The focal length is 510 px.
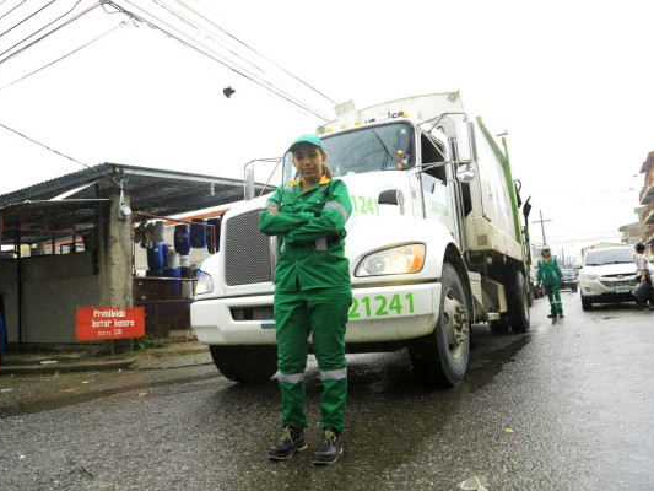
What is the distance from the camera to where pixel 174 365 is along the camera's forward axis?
8.07 metres

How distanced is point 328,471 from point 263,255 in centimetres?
210

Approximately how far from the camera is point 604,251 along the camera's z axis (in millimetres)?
14017

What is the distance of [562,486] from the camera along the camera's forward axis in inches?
91.1

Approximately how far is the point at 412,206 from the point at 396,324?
145 centimetres

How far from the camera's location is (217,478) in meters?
2.59

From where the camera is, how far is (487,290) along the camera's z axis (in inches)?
283

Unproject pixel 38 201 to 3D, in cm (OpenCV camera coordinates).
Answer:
(-490, -74, 853)

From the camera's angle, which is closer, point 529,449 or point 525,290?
point 529,449

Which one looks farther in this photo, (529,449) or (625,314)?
(625,314)

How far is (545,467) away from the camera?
256 centimetres

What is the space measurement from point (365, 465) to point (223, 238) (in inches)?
101

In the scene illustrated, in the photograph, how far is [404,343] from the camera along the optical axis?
410cm

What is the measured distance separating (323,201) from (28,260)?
12.0 m

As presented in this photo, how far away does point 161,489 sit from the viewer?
2481 mm

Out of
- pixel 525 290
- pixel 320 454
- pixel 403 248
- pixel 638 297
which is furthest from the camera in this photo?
pixel 638 297

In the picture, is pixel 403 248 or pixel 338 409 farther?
pixel 403 248

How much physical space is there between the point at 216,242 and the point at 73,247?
378 cm

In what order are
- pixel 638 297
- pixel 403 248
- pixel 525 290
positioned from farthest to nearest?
1. pixel 638 297
2. pixel 525 290
3. pixel 403 248

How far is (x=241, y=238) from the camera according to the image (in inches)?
177

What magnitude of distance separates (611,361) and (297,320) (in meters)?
4.03

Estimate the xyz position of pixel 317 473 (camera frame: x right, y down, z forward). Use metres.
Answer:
(-0.05, 1.16, 2.60)

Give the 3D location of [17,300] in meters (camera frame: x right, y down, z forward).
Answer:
(-7.72, 1.36, 12.52)
